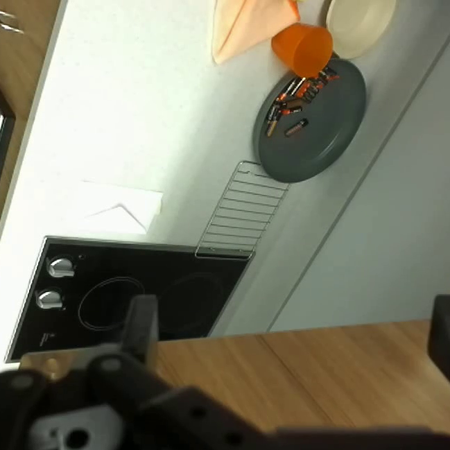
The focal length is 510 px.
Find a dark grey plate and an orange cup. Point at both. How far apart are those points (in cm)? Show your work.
Dark grey plate: at (335, 141), depth: about 96.4 cm
Orange cup: at (303, 50), depth: about 75.7 cm
Offset in the image plane: about 14.1 cm
Depth offset = 96.4 - 75.7 = 20.7 cm
Total distance = sqrt(offset in the image plane^2 + depth offset^2) = sqrt(14.1^2 + 20.7^2) = 25.0 cm
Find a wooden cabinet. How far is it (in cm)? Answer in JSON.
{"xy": [322, 371], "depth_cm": 37.2}
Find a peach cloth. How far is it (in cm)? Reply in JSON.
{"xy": [249, 23], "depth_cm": 72.7}
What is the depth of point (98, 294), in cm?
93.6
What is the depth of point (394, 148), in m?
0.941
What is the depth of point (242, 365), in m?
0.346
